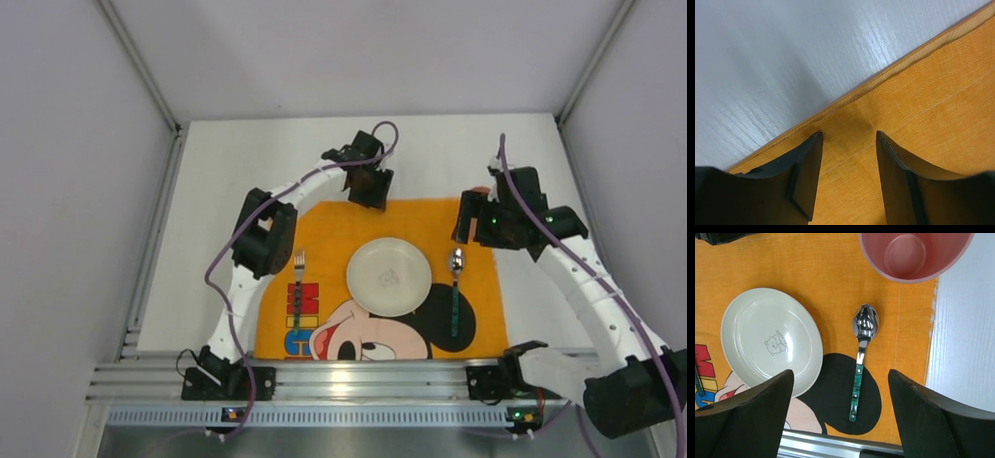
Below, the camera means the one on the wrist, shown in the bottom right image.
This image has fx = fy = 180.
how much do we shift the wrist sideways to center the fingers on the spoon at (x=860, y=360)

It comes to 2.9 centimeters to the right.

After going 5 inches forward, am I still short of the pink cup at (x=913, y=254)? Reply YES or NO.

YES

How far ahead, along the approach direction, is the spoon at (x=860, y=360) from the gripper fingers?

Around 9.6 centimeters forward.

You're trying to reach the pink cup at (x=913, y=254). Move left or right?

I'd say right.

